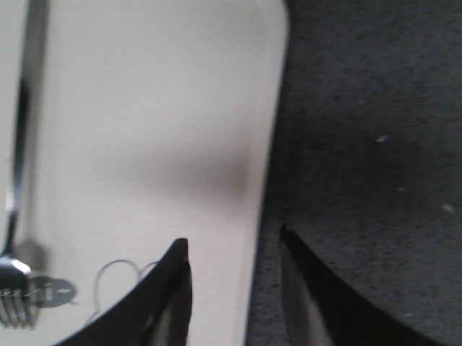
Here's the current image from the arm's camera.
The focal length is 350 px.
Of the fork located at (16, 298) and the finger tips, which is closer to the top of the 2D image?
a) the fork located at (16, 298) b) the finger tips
b

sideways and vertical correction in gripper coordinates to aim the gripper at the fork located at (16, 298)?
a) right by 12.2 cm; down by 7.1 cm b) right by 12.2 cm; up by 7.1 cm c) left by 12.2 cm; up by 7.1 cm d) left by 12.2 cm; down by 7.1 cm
d

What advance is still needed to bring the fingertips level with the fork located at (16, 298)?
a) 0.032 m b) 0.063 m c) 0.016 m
b

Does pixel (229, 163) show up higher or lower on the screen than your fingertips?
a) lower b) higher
b

